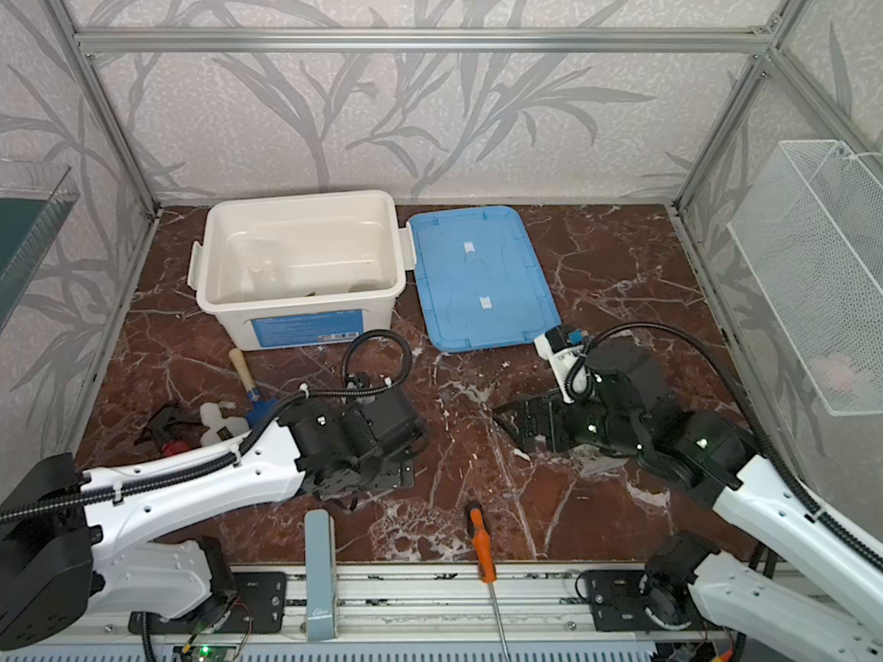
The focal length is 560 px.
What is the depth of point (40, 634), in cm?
44.3
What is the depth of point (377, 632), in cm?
73.6
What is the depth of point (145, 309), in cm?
106.6
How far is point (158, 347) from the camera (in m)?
1.01
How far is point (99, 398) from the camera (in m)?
0.95
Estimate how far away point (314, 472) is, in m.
0.53
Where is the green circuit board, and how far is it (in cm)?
(185, 660), 72.1 cm
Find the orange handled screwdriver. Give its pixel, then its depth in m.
(478, 522), 0.792 m
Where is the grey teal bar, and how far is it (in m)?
(321, 526), 0.761 m
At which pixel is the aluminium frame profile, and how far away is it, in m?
(94, 40), 0.957 m
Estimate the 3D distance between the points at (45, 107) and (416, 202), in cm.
72.1
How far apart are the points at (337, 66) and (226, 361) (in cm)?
56.8
